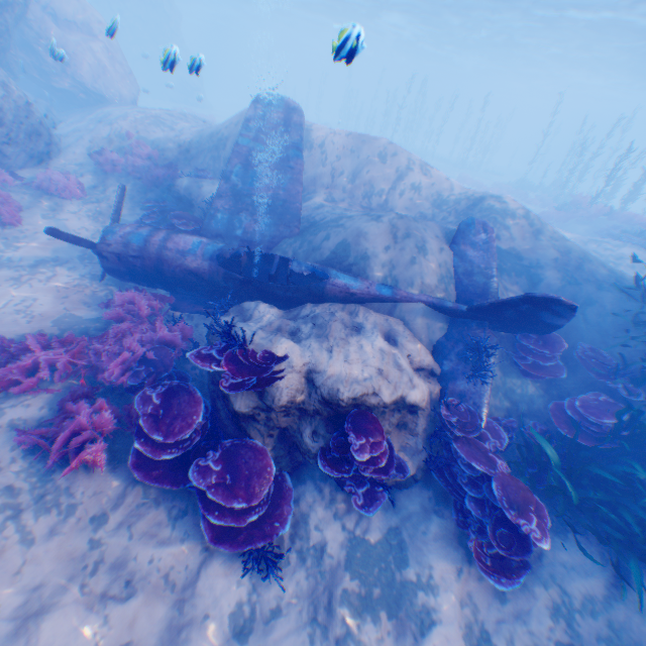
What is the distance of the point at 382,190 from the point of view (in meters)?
11.3

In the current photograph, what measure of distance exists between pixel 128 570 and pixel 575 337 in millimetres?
10235

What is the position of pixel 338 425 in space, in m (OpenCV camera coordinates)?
(0.26, 1.73, 5.44)

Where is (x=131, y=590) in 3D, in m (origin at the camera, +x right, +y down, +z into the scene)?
(-2.52, 3.53, 4.26)

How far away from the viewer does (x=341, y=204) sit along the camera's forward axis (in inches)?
429

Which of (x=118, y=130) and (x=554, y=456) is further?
(x=118, y=130)

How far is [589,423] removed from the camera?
6.52 metres

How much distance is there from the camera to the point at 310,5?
39.5 meters

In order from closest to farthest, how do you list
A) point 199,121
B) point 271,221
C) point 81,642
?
point 81,642 → point 271,221 → point 199,121

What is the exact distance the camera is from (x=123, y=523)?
4.70 metres

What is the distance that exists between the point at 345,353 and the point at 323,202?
6.83 m

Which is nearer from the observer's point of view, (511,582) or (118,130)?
(511,582)

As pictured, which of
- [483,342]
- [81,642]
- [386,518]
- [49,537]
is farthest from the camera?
[483,342]

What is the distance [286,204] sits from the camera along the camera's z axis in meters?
9.38

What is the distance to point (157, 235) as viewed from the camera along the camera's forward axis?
7637 mm

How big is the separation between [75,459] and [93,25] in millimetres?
24603

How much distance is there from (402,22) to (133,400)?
49.9 meters

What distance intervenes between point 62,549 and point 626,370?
35.8ft

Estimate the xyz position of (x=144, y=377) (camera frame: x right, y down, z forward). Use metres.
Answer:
(-3.36, 1.02, 6.09)

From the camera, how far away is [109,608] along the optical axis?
13.3ft

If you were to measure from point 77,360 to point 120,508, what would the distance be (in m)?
2.88

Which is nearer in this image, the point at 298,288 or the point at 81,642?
the point at 81,642

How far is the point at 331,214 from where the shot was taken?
31.0 ft
